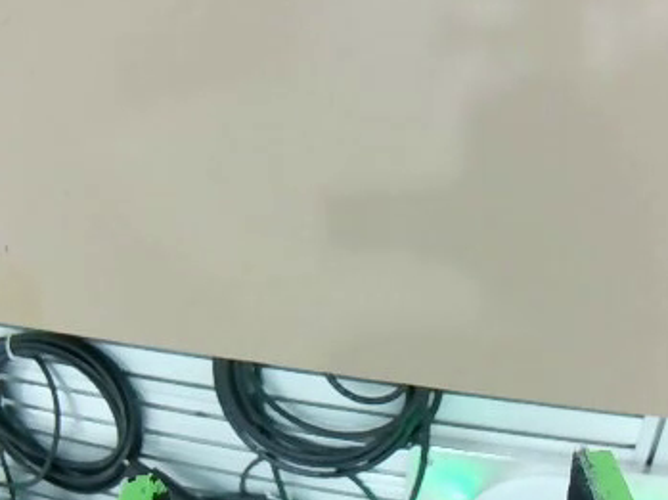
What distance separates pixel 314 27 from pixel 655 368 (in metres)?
0.234

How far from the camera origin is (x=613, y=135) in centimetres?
28.9

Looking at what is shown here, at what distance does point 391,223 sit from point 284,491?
340 millimetres

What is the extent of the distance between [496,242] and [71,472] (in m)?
0.510

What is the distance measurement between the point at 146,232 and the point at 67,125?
0.240 feet

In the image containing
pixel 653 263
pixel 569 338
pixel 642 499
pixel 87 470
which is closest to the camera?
pixel 653 263

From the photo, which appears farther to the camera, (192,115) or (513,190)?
(192,115)

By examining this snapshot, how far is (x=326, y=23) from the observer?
303 mm

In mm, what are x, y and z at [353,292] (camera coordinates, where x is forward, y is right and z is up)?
(347, 10, -21)

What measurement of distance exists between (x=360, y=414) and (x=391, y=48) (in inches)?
12.80

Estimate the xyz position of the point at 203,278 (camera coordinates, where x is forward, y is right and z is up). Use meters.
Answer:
(0.364, -0.069, -0.015)

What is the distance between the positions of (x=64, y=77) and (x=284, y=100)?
12.3 centimetres

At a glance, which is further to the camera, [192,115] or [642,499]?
[642,499]

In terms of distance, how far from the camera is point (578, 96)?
0.288 m

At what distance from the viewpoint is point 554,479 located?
0.504 meters

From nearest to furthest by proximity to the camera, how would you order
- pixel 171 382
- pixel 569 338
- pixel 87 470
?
pixel 569 338 < pixel 171 382 < pixel 87 470

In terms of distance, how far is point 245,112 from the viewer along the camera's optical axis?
12.87 inches

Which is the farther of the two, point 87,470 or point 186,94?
point 87,470

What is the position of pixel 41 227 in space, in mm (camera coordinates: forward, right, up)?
(379, -169, 16)

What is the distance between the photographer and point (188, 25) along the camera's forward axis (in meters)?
0.318

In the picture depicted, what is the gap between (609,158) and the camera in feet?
0.962

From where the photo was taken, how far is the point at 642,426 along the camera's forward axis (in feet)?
1.608

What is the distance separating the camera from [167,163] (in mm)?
346
